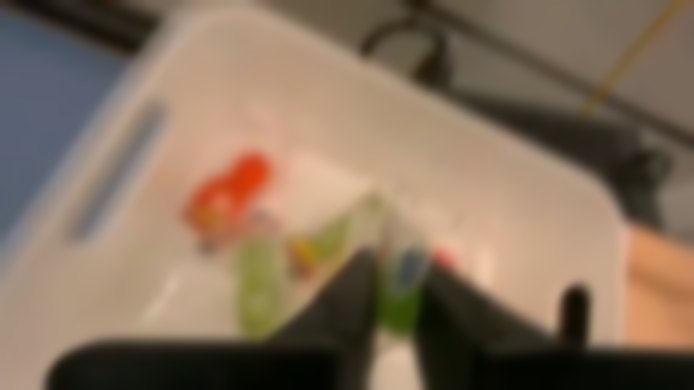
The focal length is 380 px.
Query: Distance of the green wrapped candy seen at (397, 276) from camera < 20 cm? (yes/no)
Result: yes
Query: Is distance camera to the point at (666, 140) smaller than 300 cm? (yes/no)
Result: yes
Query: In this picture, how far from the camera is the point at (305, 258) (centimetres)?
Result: ~18 cm
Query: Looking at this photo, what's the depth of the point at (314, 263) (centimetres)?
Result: ~18 cm
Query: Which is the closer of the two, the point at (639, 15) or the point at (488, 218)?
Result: the point at (488, 218)
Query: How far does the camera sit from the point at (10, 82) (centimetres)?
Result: ~18 cm
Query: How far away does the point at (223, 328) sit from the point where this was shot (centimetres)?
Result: ~17 cm
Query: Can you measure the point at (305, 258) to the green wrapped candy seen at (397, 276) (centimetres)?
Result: ~10 cm
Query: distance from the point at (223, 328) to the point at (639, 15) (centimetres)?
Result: ~257 cm
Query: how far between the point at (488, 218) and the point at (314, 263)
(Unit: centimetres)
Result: ~9 cm
